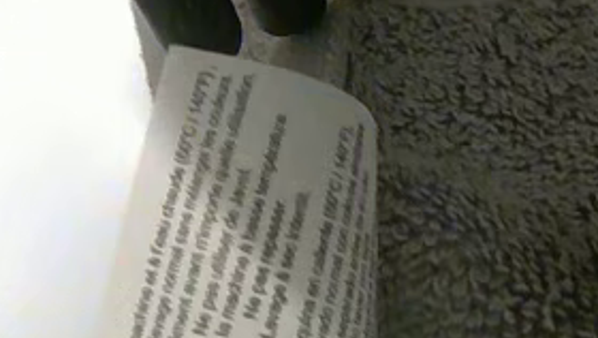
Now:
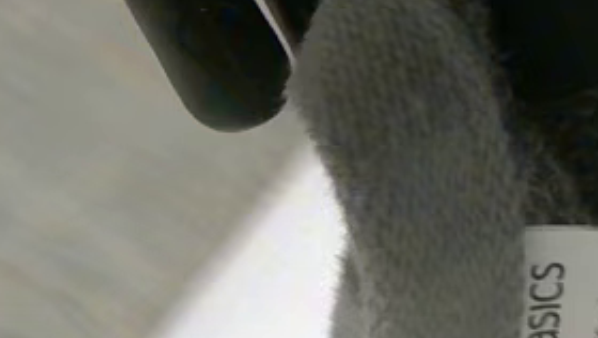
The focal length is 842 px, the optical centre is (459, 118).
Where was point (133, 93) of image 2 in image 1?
out of view
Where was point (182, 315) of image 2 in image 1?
out of view
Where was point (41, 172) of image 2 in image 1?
out of view
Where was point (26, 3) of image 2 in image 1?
out of view
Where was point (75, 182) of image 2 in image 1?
out of view
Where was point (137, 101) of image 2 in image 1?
out of view
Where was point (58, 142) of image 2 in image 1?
out of view
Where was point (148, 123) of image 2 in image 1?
out of view
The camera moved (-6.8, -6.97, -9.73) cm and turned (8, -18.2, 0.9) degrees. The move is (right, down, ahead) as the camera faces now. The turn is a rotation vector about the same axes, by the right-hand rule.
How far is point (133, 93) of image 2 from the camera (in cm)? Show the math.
Same point in image 1: out of view, so can't triangulate
Depth ≈ 60.9 cm
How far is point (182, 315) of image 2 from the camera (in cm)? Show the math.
Same point in image 1: out of view, so can't triangulate
Depth ≈ 64.8 cm
